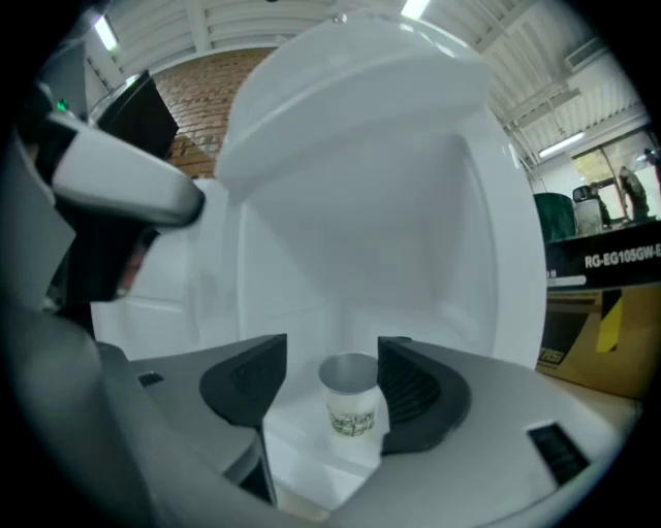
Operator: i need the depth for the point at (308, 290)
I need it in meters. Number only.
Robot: 0.283
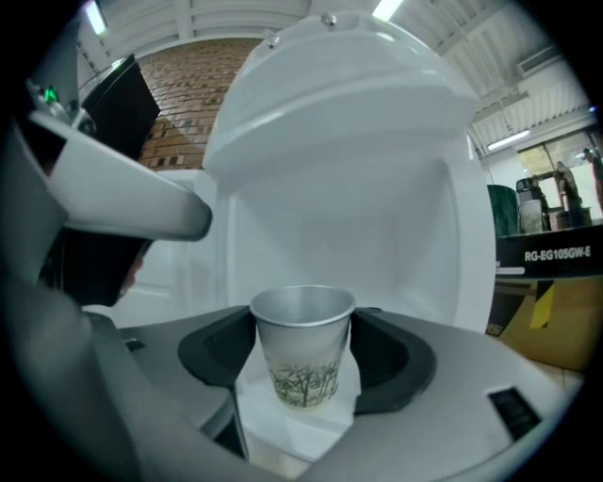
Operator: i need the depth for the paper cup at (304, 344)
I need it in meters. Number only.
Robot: 0.062
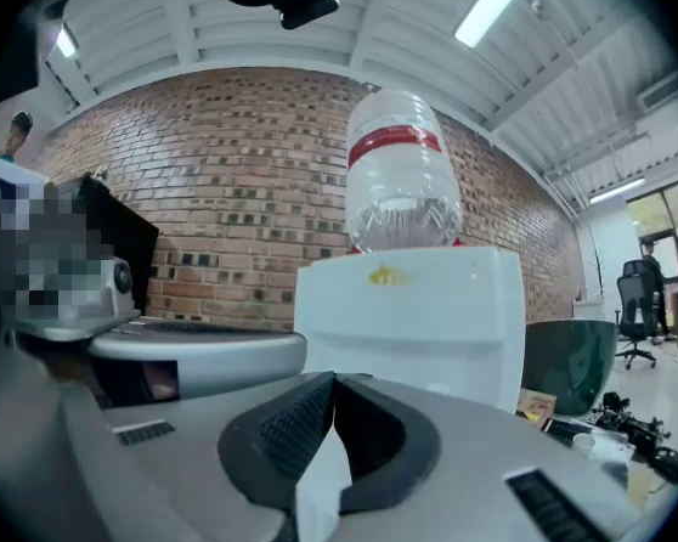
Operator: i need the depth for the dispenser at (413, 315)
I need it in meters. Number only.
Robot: 0.186
